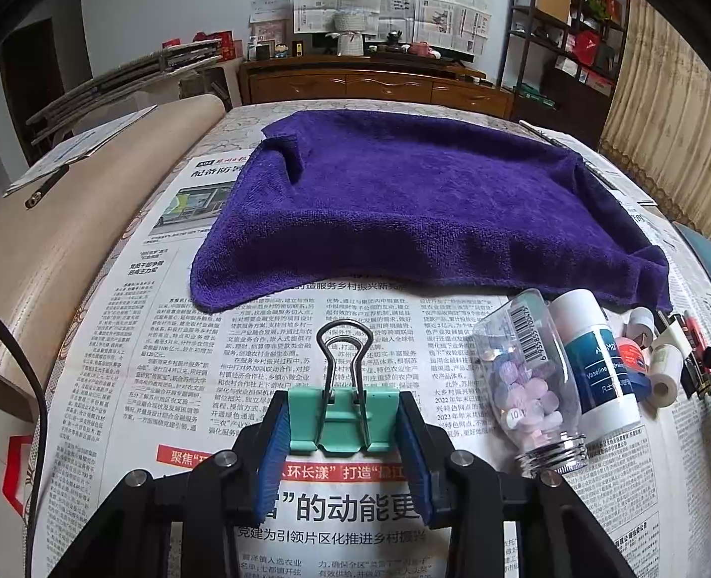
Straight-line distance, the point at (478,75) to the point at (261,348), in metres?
Going straight from the point at (478,75) to the point at (261,348) covers 2.262 metres.
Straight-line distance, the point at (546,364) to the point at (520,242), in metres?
Going straight from the point at (546,364) to the point at (520,242) covers 0.073 metres.
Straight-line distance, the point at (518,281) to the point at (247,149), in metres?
Going straight from the point at (518,281) to the point at (247,149) covers 0.290 metres.
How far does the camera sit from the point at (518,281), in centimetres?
From the lens, the point at (518,281) is about 16.2 centimetres away.
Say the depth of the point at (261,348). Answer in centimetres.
From the viewpoint of this photo, the point at (261,348) is 13.8 centimetres away.
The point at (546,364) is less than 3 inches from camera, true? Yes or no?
no
